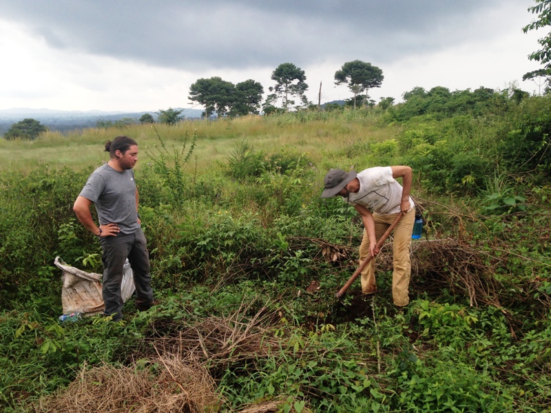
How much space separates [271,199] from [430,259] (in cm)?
265

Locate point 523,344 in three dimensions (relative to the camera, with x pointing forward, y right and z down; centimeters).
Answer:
(290, 197, 110)

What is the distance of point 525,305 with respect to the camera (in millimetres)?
3467

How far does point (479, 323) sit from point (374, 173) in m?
1.64

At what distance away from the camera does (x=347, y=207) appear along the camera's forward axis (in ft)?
18.0

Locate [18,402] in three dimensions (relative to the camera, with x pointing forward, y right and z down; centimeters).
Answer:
(265, -187, 142)

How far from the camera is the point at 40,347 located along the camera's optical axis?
9.34 ft

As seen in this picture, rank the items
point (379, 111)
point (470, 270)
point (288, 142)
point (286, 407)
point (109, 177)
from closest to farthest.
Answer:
point (286, 407) < point (109, 177) < point (470, 270) < point (288, 142) < point (379, 111)

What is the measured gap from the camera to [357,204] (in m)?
3.55

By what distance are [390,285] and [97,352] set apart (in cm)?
289

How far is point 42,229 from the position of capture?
4.41m

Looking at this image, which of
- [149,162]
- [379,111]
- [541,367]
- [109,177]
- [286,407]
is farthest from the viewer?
[379,111]

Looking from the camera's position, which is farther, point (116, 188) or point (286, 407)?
point (116, 188)

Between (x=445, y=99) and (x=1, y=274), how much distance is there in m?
16.4

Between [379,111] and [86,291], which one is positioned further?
[379,111]

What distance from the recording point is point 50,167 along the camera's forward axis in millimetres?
8664

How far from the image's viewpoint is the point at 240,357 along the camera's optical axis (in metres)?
2.84

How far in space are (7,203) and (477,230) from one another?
20.0 feet

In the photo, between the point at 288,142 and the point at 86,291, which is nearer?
the point at 86,291

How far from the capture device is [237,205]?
5887 millimetres

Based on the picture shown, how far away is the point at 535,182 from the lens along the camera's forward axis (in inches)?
237

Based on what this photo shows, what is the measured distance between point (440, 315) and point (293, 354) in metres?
1.43

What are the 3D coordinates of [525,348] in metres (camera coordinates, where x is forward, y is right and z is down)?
(2.90, 1.98, 1.13)
